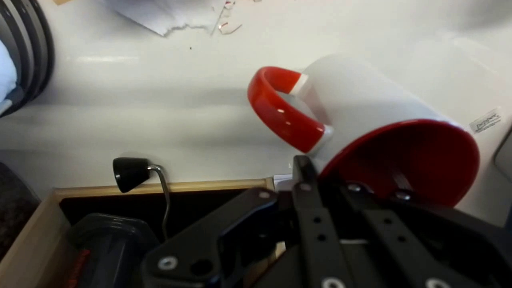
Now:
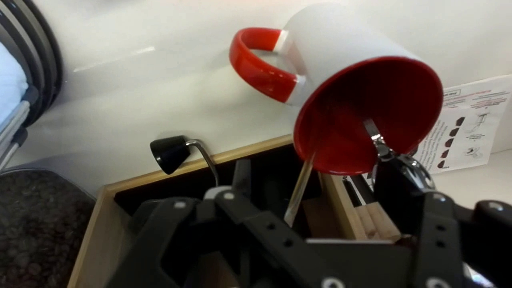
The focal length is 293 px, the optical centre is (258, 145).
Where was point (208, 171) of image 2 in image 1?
[161, 197]
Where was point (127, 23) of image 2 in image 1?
[126, 53]
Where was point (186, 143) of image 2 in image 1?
[148, 167]
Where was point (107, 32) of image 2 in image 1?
[104, 56]
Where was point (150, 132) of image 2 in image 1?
[116, 149]
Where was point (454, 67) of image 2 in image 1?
hidden
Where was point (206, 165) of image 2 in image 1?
[161, 190]
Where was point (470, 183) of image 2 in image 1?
hidden
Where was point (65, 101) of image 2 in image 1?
[43, 103]
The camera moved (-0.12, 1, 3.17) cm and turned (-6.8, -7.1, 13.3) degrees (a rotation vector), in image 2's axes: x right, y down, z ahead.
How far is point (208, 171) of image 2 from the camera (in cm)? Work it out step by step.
Match in image 1: (161, 197)
Lens distortion: small
Corrected for the turn = (161, 197) rotated by (6.8, 7.1, -13.3) degrees = (211, 177)
Parallax in y = 177 - 171 = 6 px, too small to triangulate
Depth by eye ~ 32.8 cm
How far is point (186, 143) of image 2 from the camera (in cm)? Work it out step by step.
Match in image 1: (148, 167)
Lens distortion: small
Corrected for the turn = (148, 167) rotated by (6.8, 7.1, -13.3) degrees = (192, 152)
Parallax in y = 152 - 143 = 9 px, too small to triangulate
Depth by eye ~ 30.2 cm
